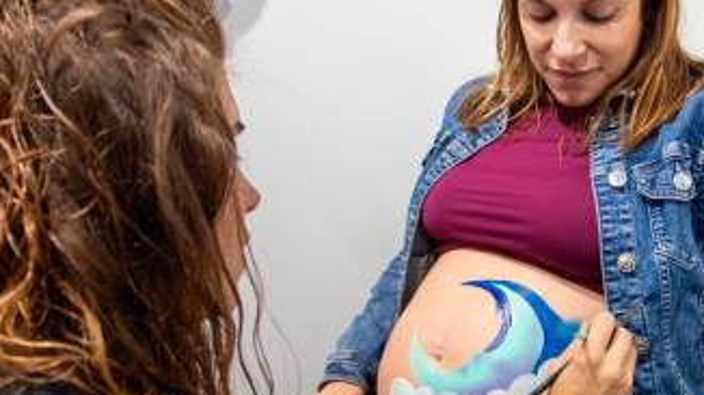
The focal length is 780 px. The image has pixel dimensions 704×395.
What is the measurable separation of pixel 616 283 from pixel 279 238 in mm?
864

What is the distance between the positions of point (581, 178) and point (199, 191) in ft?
2.10

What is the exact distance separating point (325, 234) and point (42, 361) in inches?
47.2

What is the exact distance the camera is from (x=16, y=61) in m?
0.54

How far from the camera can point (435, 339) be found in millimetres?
1061

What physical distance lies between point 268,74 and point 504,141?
617 millimetres

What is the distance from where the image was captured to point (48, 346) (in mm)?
528

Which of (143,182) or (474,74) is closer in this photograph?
(143,182)

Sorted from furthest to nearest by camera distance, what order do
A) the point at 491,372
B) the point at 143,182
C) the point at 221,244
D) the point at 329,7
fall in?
the point at 329,7 → the point at 491,372 → the point at 221,244 → the point at 143,182

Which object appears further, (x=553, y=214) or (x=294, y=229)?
(x=294, y=229)

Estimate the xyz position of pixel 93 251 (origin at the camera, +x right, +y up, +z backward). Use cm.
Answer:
(-17, -3, -55)

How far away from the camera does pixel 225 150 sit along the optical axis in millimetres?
595

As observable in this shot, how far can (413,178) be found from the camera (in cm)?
170

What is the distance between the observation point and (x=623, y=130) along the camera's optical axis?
106 centimetres

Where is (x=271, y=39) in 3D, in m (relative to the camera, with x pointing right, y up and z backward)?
(-0.16, 0.33, -1.60)

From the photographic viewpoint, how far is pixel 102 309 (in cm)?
56

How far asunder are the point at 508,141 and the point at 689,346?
40 centimetres

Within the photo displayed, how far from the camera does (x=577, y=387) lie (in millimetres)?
783

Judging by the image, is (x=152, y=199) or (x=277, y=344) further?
(x=277, y=344)

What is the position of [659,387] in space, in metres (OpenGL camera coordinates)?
(0.41, -0.25, -1.00)

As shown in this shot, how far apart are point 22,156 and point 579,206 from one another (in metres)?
0.74

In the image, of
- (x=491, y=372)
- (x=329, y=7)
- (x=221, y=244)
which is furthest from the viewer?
(x=329, y=7)

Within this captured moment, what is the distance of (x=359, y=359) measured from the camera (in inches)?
50.1
